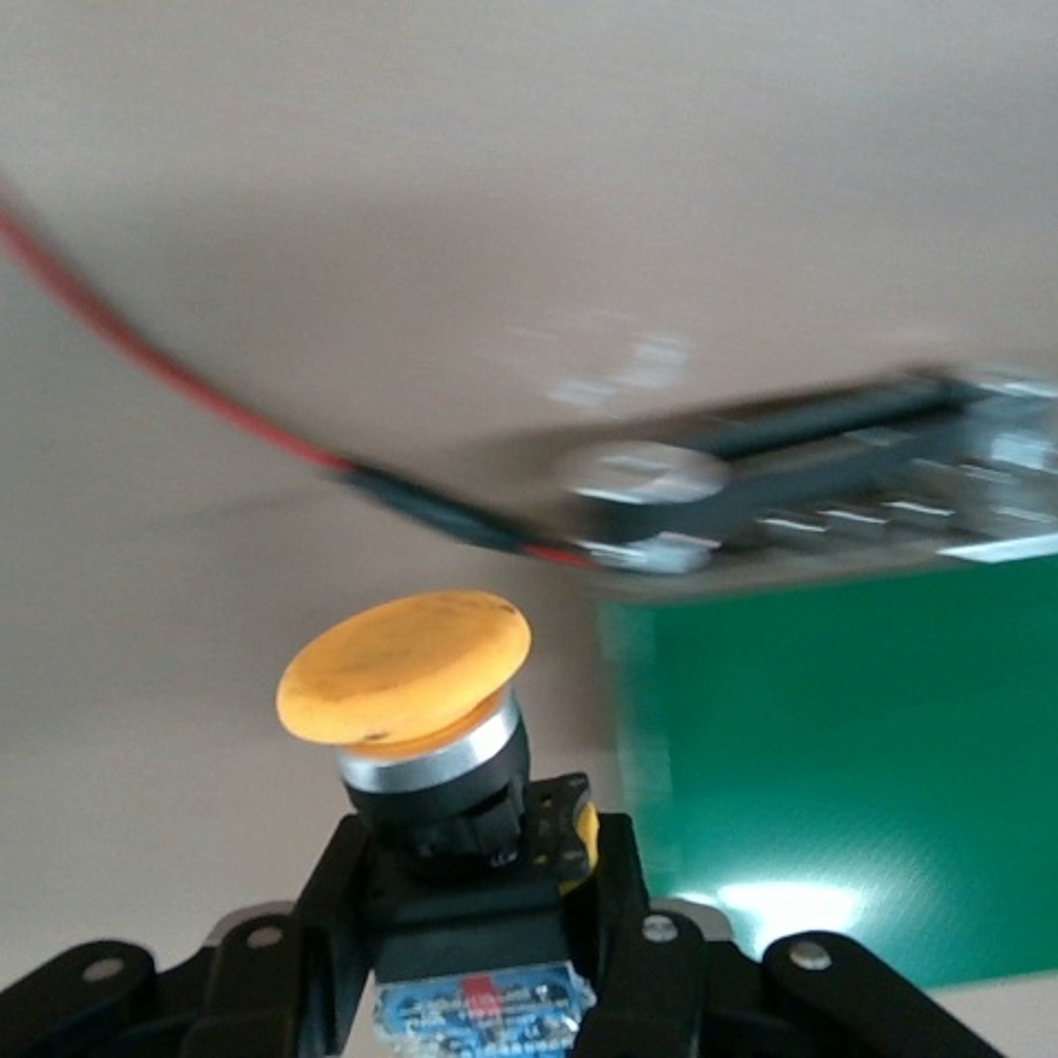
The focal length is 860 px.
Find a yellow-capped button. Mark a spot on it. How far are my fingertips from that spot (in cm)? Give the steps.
Where the fingertips would meet: at (486, 861), depth ≈ 16.4 cm
Yellow-capped button: at (393, 677), depth ≈ 11.9 cm
Forward = object depth − fingertip depth = 11.9 − 16.4 = -4.5 cm
Right of the fingertips ≈ -1.0 cm
Down from the fingertips ≈ -4.3 cm
Total distance = √(forward² + right² + down²) = √((-4.5)² + (-1.0)² + (-4.3)²) = 6.3 cm
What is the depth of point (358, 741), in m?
0.119
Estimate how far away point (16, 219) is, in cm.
20.5
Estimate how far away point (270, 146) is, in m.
0.203
